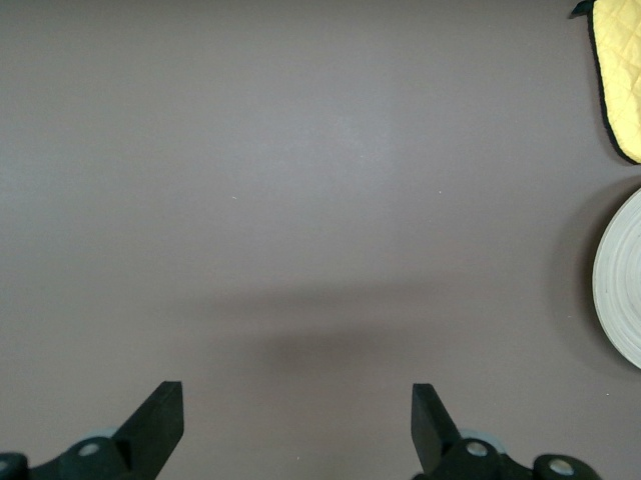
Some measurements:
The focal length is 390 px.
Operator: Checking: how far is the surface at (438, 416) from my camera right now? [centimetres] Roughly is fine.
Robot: About 12 centimetres.
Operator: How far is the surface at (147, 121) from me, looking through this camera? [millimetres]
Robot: The depth is 518 millimetres.
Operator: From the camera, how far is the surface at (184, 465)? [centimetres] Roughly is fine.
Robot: 56 centimetres from the camera.
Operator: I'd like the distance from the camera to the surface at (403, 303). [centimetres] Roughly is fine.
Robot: 54 centimetres.
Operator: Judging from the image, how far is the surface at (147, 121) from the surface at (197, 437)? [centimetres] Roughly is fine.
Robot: I get 45 centimetres.
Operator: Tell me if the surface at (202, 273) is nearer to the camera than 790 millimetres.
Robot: Yes.
